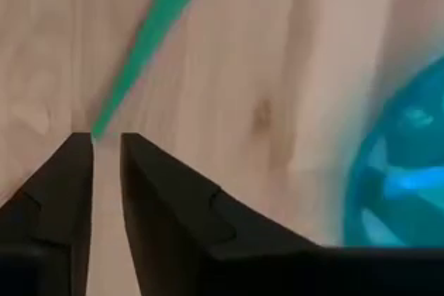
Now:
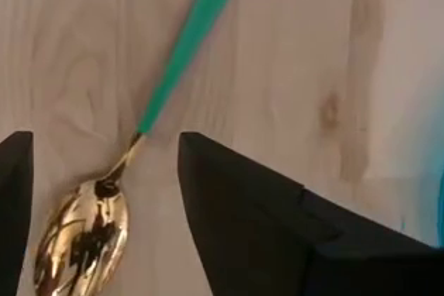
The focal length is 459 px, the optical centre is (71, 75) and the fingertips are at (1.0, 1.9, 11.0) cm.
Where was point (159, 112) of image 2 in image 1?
[112, 115]
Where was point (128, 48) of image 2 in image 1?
[84, 55]
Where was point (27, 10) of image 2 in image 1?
out of view
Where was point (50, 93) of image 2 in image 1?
[6, 99]
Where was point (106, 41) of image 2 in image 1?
[62, 48]
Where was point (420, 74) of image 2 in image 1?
[343, 79]
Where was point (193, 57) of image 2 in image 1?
[145, 65]
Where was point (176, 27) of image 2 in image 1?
[130, 38]
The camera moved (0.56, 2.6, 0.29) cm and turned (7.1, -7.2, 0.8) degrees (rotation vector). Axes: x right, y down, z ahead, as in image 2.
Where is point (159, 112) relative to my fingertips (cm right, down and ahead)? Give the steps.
Same point in image 1: (112, 115)
Lens distortion: small
Without the rotation = (112, 115) rotated by (-7.1, 7.2, -0.8) degrees = (174, 174)
Disparity in y = 174 - 112 = 62 px
Pixels from centre = 174 - 75 = 99 px
Depth = (focal length * move down - pixels from centre * move ahead) / disparity = (459 * 2.6 - 99 * 0.29) / 62 = (1193.4 - 28.71) / 62 = 1164.69 / 62 = 18.8 cm
Right of the camera = (x - centre x) * depth / focal length = (159 - 71) * 18.8 / 459 = 3.6 cm
Down from the camera = (y - centre y) * depth / focal length = (112 - 75) * 18.8 / 459 = 1.5 cm
Offset = (right, down, depth) - fingertips = (3.6, 1.5, 18.8) - (1.0, 1.9, 11.0) = (2.6, -0.4, 7.8) cm
Between the fingers? no
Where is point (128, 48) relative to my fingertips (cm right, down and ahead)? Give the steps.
Same point in image 1: (84, 55)
Lens distortion: small
Without the rotation = (84, 55) rotated by (-7.1, 7.2, -0.8) degrees = (143, 112)
Disparity in y = 112 - 48 = 64 px
Pixels from centre = 112 - 75 = 37 px
Depth = (focal length * move down - pixels from centre * move ahead) / disparity = (459 * 2.6 - 37 * 0.29) / 64 = (1193.4 - 10.73) / 64 = 1182.67 / 64 = 18.5 cm
Right of the camera = (x - centre x) * depth / focal length = (128 - 71) * 18.5 / 459 = 2.3 cm
Down from the camera = (y - centre y) * depth / focal length = (48 - 75) * 18.5 / 459 = -1.1 cm
Offset = (right, down, depth) - fingertips = (2.3, -1.1, 18.5) - (1.0, 1.9, 11.0) = (1.3, -3.0, 7.5) cm
Between the fingers? no
